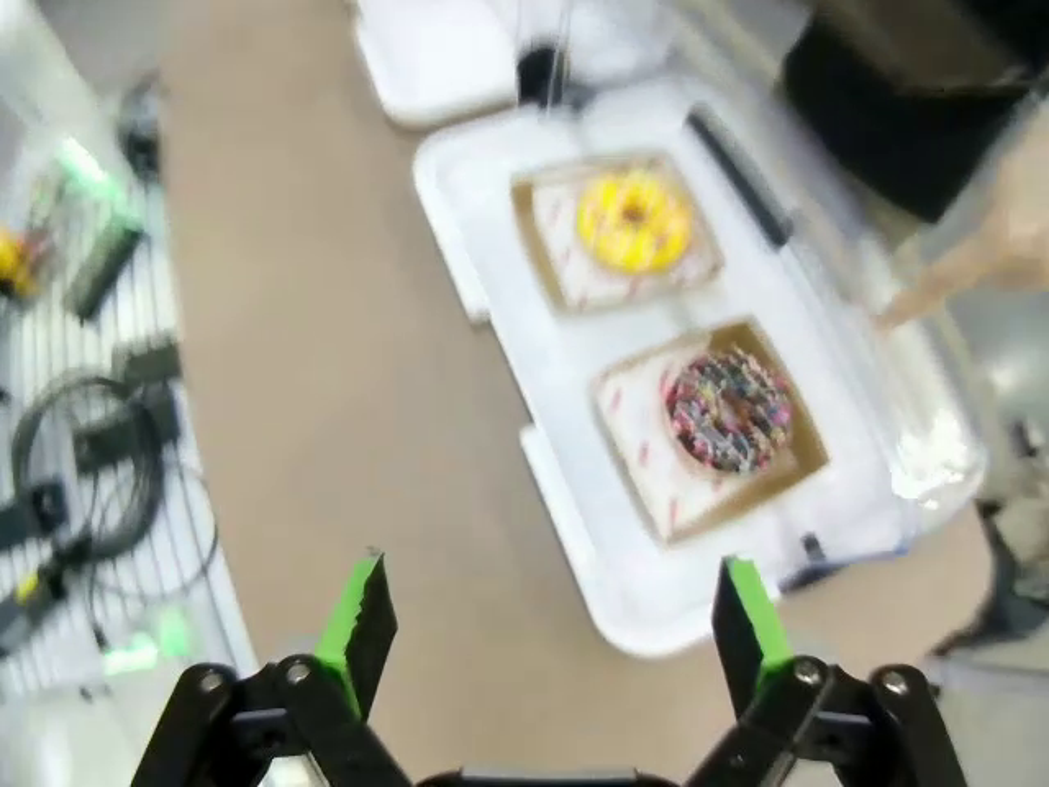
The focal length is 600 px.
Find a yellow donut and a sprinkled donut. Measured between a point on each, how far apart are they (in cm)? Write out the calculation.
Yellow donut: pixel (635, 220), depth ≈ 45.6 cm
Sprinkled donut: pixel (730, 413), depth ≈ 40.6 cm
Offset in the image plane ≈ 16.4 cm
Depth offset = 45.6 - 40.6 = 5.0 cm
Total distance = √(offset in the image plane² + depth offset²) = √(16.4² + 5.0²) = 17.1 cm
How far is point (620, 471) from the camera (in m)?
0.424
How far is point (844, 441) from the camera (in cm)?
43.5
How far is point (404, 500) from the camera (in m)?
0.423
